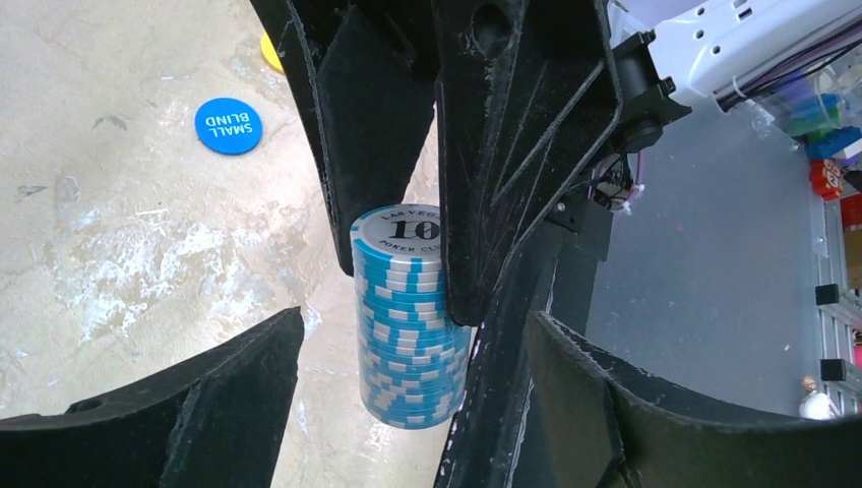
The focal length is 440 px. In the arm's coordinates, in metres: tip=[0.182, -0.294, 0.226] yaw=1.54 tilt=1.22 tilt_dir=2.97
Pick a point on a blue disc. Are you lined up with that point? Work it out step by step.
Blue disc: pixel (229, 126)
Going straight down, the gripper lands at: (414, 319)
Error right in the image: about -0.092 m
Error up in the image: about 0.183 m
Image right, in the arm's axes = (cos(yaw), sin(yaw)) = (cos(1.54), sin(1.54)) = (0.031, 1.000)
Image up, in the arm's axes = (-sin(yaw), cos(yaw)) = (-1.000, 0.031)
Move = error right * image right + error up * image up = -0.092 * (0.031, 1.000) + 0.183 * (-1.000, 0.031) = (-0.186, -0.086) m
Goal = tip + move = (0.182, -0.294) + (-0.186, -0.086) = (-0.004, -0.380) m
Length of the move = sqrt((-0.186)^2 + (-0.086)^2) = 0.205 m
Lined up (within 0.02 m)? 0.205 >= 0.02, so no
